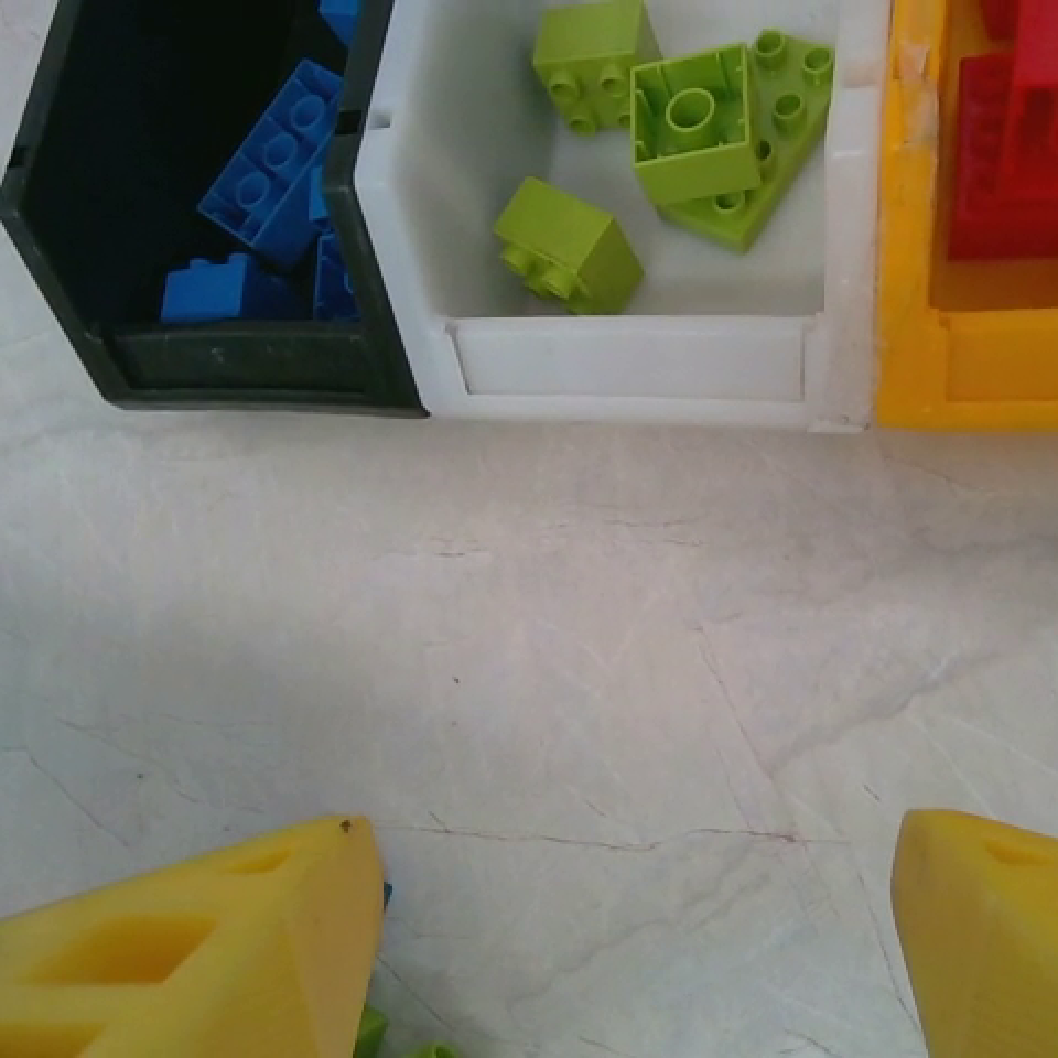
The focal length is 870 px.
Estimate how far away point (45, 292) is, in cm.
25.8
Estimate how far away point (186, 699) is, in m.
0.282
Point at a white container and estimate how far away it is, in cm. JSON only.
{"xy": [754, 340], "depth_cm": 20.1}
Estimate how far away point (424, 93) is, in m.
0.211
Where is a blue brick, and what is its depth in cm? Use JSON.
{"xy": [206, 292], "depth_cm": 27.2}
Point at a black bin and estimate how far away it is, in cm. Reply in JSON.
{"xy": [153, 89], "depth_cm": 27.9}
